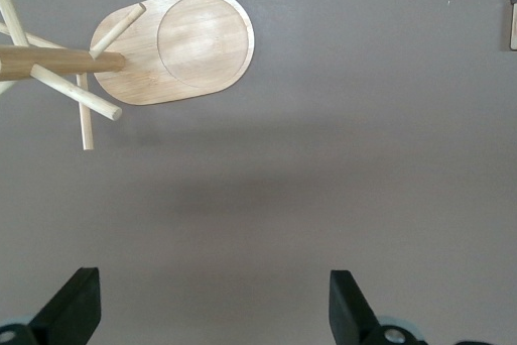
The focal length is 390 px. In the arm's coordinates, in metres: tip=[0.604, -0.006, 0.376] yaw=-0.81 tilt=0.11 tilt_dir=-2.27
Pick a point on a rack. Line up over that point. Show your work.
Rack: pixel (187, 43)
Where the gripper would land: (231, 119)
Error right in the picture ≈ -0.054 m
Error up in the picture ≈ 0.103 m
Picture right, in the arm's axes = (cos(yaw), sin(yaw)) = (cos(-0.81), sin(-0.81)) = (0.689, -0.724)
Picture up, in the arm's axes = (-sin(yaw), cos(yaw)) = (0.724, 0.689)
Move = error right · picture right + error up · picture up = -0.054 · (0.689, -0.724) + 0.103 · (0.724, 0.689) = (0.037, 0.110) m
Target = tip + move = (0.604, -0.006) + (0.037, 0.110) = (0.641, 0.104) m
Length of the move = √(0.037² + 0.110²) = 0.116 m
Lined up to begin with (within 0.02 m)? 0.116 ≥ 0.02, so no
